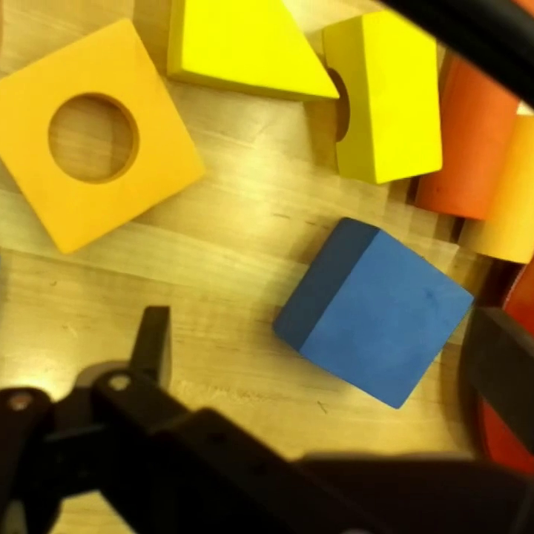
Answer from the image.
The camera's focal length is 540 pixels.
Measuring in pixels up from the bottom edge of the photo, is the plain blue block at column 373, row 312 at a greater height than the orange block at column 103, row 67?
no
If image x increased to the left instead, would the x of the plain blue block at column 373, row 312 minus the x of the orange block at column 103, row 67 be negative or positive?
negative
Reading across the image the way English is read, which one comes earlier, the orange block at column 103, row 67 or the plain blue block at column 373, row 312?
the orange block
